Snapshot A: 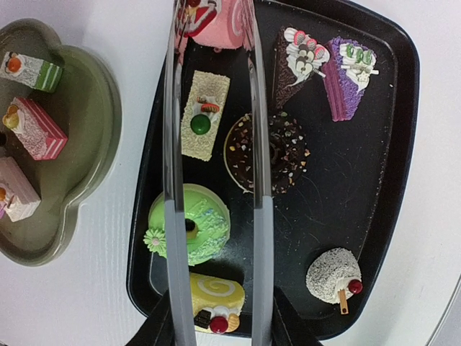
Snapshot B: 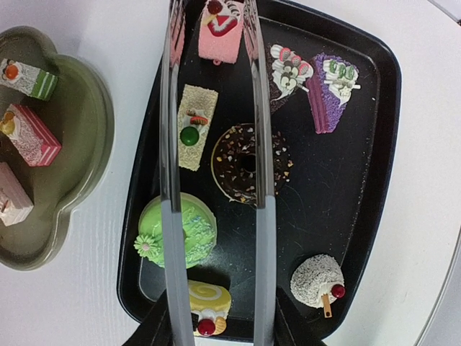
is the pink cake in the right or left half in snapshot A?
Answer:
left
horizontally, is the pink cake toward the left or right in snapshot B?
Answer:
left
